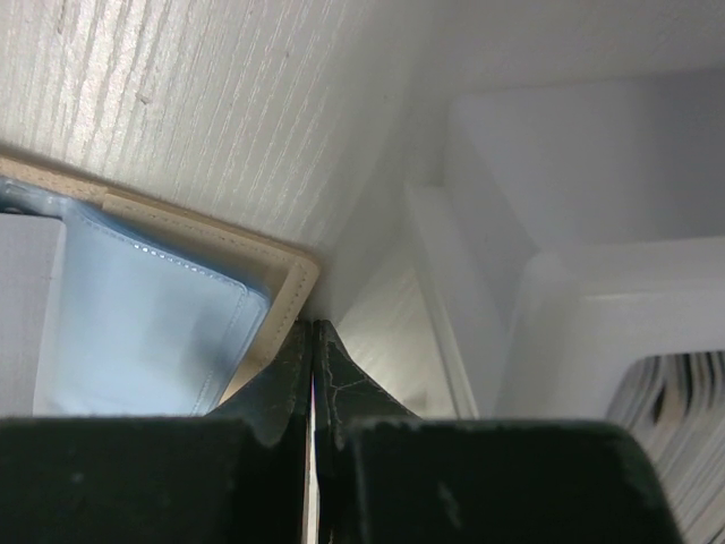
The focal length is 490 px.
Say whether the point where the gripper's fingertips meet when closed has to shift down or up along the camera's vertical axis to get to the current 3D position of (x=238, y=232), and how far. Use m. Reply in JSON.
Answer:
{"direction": "up", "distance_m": 0.027}

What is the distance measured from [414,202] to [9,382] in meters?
0.131

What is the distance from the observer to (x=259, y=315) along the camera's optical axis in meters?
0.134

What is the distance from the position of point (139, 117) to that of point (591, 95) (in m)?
0.097

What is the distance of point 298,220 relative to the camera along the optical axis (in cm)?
12.5

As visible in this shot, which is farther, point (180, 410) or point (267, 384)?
point (180, 410)

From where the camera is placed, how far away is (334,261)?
0.133 metres

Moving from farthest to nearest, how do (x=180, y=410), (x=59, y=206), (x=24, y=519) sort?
(x=180, y=410) → (x=59, y=206) → (x=24, y=519)

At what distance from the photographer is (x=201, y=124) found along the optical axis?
10.7 cm

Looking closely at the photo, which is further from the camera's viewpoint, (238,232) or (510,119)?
(238,232)

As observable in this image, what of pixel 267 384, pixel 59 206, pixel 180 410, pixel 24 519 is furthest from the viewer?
pixel 180 410

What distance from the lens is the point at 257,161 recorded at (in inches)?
4.48

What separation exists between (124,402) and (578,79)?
153mm

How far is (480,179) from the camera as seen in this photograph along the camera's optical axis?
0.089m

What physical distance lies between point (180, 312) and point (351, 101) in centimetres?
7.2

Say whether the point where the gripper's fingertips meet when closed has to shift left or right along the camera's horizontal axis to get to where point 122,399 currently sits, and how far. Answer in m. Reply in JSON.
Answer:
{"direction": "left", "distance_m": 0.060}

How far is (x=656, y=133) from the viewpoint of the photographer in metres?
0.088

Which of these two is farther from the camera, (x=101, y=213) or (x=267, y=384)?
(x=101, y=213)

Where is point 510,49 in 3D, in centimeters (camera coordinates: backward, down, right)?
(-10.5, -4.6, 3.0)

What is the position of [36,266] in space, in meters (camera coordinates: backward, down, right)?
(-0.120, -0.001, -0.085)

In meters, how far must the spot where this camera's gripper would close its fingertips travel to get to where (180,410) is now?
0.050

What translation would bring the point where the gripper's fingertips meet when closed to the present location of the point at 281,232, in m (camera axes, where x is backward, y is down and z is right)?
(0.022, -0.027, -0.006)

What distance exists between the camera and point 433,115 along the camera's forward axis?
11.2 centimetres

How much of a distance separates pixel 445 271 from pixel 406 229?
0.117 ft

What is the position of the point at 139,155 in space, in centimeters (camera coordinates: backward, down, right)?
(-11.0, -2.7, -5.2)

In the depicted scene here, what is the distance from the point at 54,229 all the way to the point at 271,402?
0.251 feet

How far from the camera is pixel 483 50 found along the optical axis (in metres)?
0.104
